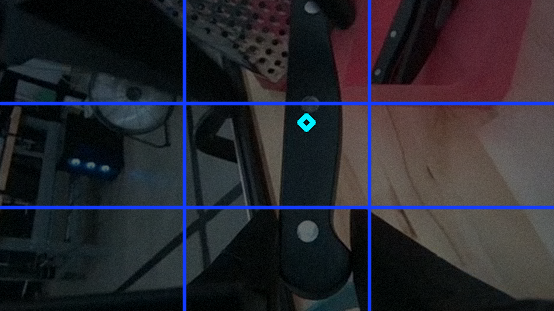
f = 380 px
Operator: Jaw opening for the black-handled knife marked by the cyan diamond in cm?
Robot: The black-handled knife marked by the cyan diamond: about 1.7 centimeters.
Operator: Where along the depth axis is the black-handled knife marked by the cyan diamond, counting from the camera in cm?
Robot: 11.5 centimeters, roughly.
